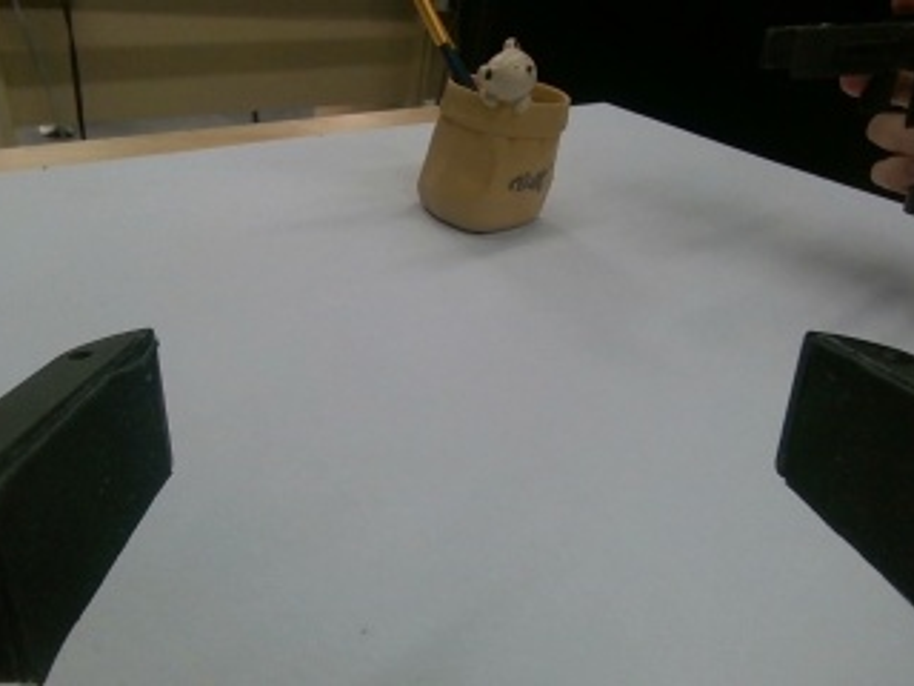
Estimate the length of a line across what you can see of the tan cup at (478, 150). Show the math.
True span ≈ 7.5 cm
Opposite edges: (431, 139), (553, 169)
Apparent span = √((553 - 431)² + (169 - 139)²) = 126 px
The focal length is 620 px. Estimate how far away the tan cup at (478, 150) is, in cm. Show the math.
Depth = focal length · true span / apparent span = 620 · 7.5 / 126 = 36.9 cm
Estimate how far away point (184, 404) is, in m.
0.22
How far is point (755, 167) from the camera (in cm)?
57.3
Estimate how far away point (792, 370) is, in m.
0.30
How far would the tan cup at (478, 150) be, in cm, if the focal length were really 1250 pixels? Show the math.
Depth = focal length · true span / apparent span = 1250 · 7.5 / 126 = 74.4 cm
